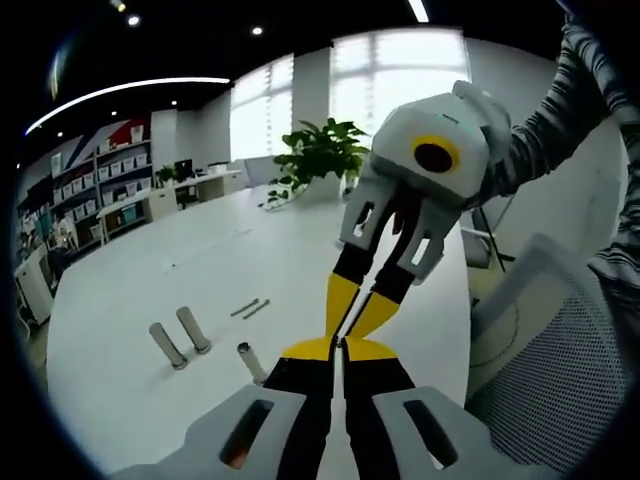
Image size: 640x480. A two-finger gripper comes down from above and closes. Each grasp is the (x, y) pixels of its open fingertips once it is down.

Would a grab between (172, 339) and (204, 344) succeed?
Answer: No

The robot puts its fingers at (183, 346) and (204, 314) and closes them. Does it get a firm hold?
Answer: Yes

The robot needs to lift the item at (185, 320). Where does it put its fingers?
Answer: [[179, 337], [205, 322]]

